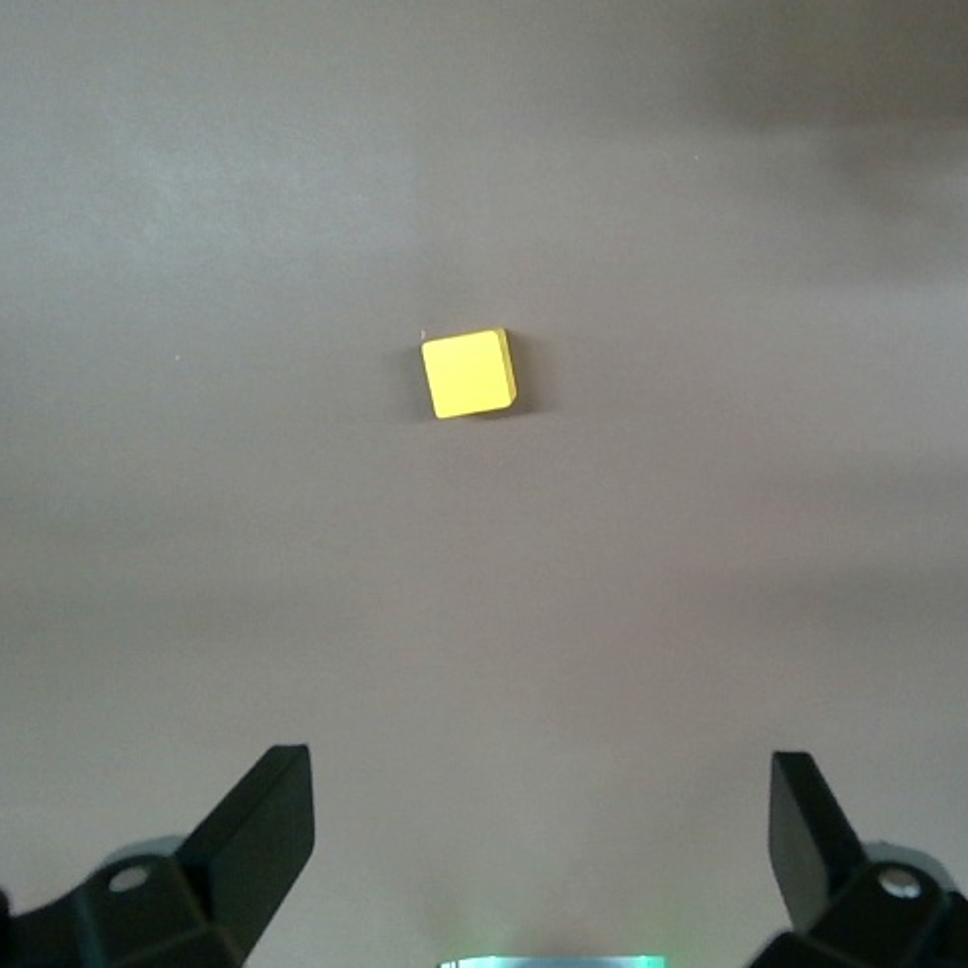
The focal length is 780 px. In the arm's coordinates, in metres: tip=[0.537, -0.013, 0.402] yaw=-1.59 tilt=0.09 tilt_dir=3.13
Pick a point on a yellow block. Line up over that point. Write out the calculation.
Yellow block: pixel (466, 368)
Going straight down, the gripper lands at: (578, 456)
Gap right in the picture ≈ -0.067 m
Gap up in the picture ≈ 0.066 m
Picture right, in the arm's axes = (cos(yaw), sin(yaw)) = (cos(-1.59), sin(-1.59)) = (-0.019, -1.000)
Picture up, in the arm's axes = (-sin(yaw), cos(yaw)) = (1.000, -0.019)
Move = gap right · picture right + gap up · picture up = -0.067 · (-0.019, -1.000) + 0.066 · (1.000, -0.019) = (0.067, 0.066) m
Goal = tip + move = (0.537, -0.013) + (0.067, 0.066) = (0.604, 0.053) m
Length of the move = √(0.067² + 0.066²) = 0.094 m
Lined up already (within 0.02 m)? 0.094 ≥ 0.02, so no
